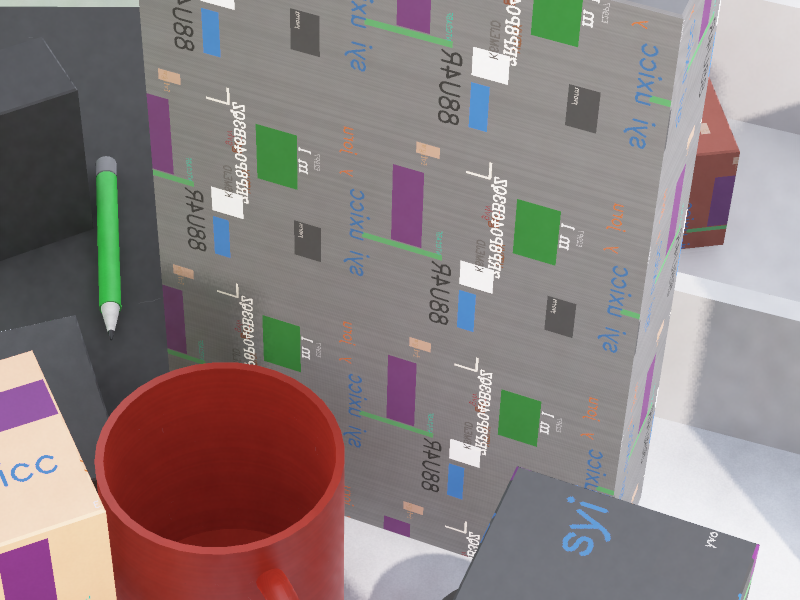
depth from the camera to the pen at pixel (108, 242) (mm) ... 951
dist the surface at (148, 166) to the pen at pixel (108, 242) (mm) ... 61
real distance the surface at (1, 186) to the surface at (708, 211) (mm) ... 305
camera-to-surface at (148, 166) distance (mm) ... 999
